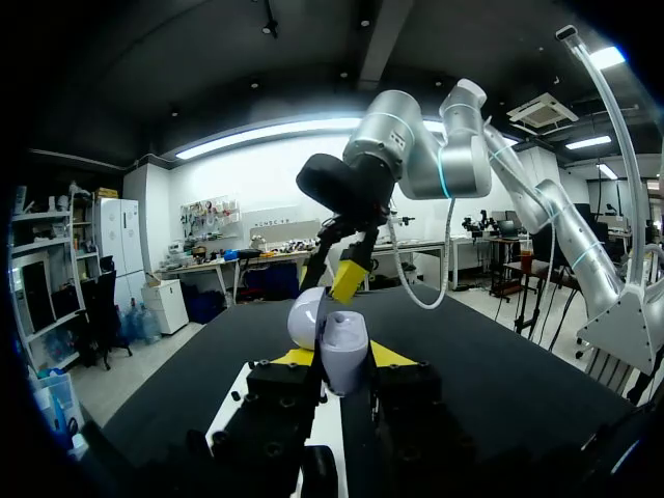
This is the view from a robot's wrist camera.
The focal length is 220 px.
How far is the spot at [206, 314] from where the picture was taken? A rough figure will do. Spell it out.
eight feet

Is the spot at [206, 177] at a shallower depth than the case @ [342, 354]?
nope

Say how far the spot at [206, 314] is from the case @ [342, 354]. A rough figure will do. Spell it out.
ten feet

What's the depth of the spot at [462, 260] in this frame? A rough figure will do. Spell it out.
eleven feet

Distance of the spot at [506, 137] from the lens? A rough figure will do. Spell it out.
nine feet

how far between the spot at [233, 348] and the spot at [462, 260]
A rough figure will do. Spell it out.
twelve feet

